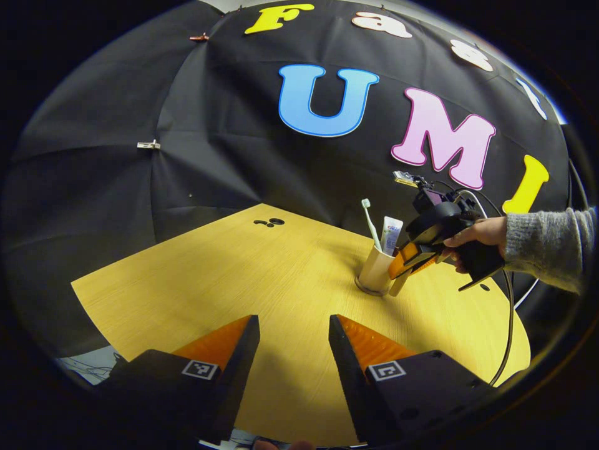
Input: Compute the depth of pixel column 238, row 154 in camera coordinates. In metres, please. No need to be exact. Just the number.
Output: 0.69
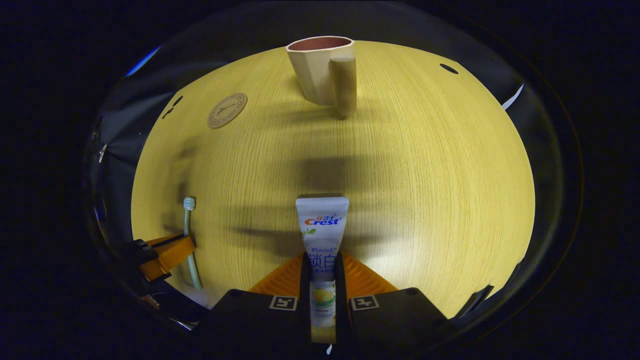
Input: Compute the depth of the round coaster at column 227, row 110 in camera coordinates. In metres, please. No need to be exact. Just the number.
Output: 0.23
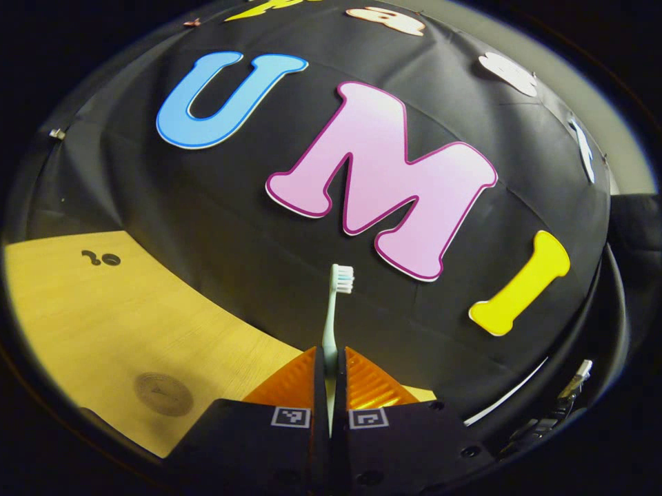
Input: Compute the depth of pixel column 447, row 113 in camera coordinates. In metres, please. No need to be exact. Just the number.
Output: 0.32
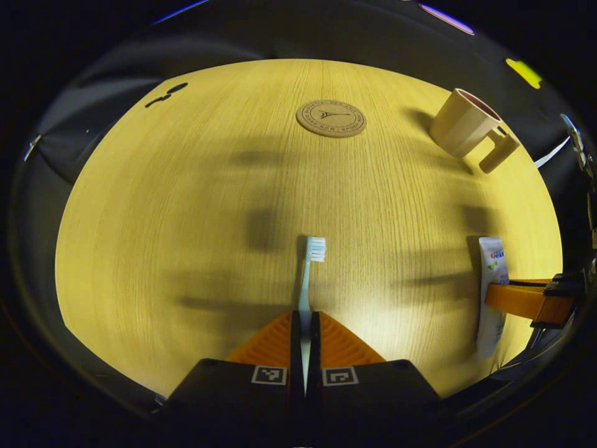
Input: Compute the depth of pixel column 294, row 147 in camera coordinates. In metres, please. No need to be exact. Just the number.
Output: 0.21
